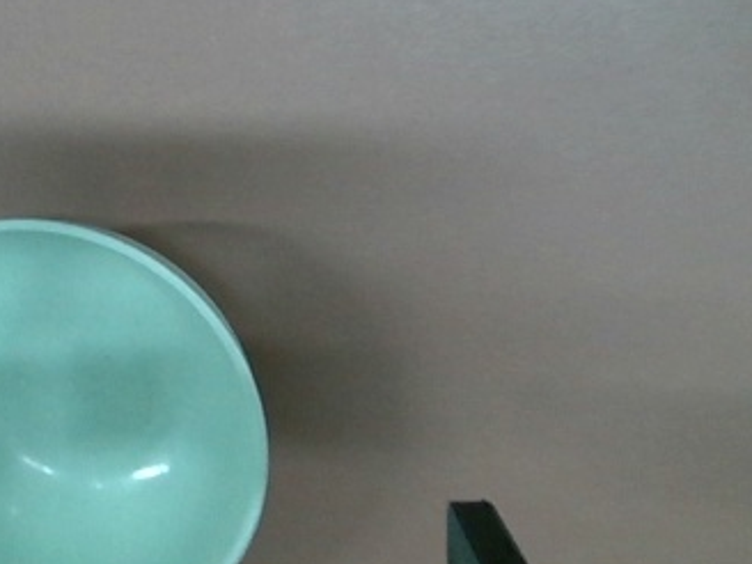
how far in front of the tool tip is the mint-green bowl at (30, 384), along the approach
5.6 inches
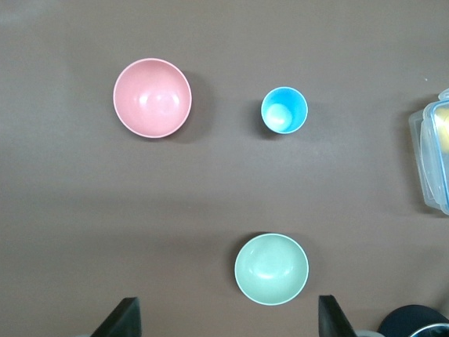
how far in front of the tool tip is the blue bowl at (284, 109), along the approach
16.3 inches
